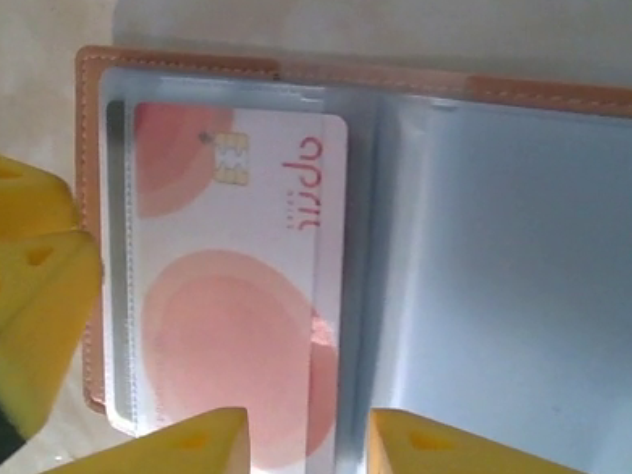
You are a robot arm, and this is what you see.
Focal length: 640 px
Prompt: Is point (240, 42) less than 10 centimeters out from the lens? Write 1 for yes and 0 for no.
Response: 0

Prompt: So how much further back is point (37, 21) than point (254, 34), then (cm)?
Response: 3.1 centimeters

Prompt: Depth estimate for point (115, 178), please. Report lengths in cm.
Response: 15.6 centimeters

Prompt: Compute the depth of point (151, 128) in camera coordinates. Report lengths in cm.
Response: 14.9 centimeters

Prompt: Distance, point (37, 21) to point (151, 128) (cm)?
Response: 5.8 centimeters

